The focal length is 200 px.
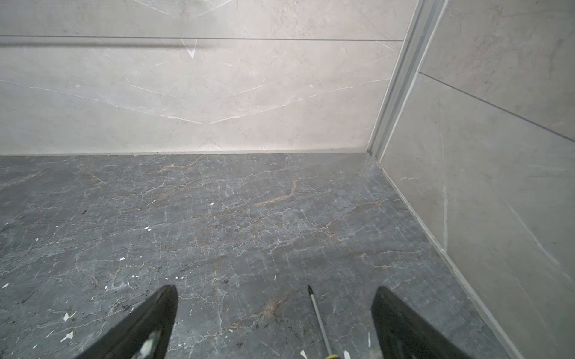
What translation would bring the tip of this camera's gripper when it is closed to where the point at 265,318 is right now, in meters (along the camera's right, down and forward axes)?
(-0.012, 0.109, 0.152)

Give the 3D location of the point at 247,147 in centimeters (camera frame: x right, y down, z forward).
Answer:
(-7.5, -7.6, 52.6)

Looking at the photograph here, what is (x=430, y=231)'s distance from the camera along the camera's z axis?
0.391 metres

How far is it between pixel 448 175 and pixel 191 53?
536 mm

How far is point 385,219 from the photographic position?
36.1 cm

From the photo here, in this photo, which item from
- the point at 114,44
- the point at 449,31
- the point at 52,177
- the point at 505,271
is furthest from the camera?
the point at 52,177

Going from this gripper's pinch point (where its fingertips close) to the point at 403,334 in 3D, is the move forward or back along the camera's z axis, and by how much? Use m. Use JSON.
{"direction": "back", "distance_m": 0.021}

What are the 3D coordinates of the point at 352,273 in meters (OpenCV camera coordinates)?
(0.109, 0.126, 0.288)

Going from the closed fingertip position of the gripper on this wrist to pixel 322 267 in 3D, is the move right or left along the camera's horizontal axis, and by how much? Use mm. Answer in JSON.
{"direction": "right", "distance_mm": 69}

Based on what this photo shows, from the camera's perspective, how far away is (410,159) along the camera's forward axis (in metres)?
0.449

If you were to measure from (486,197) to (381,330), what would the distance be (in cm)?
36.1

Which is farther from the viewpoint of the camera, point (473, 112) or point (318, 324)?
point (473, 112)

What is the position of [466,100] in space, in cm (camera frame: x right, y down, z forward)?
(31.9, -12.4, 33.7)

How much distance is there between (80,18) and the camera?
0.358 metres

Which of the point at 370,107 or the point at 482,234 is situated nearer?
the point at 482,234

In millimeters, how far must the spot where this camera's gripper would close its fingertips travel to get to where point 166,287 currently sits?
48

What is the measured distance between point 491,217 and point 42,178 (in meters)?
0.822

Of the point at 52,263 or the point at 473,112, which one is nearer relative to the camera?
the point at 52,263

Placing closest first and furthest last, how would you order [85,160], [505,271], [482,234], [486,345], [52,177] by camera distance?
[486,345], [505,271], [482,234], [52,177], [85,160]

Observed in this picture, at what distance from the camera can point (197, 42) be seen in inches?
15.34

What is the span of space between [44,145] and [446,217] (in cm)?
90.8

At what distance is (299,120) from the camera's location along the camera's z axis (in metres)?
0.491

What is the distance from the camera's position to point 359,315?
0.250 metres

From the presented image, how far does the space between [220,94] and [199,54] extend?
7.9 centimetres

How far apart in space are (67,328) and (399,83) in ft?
2.200

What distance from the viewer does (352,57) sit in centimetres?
42.1

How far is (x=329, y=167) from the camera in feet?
1.536
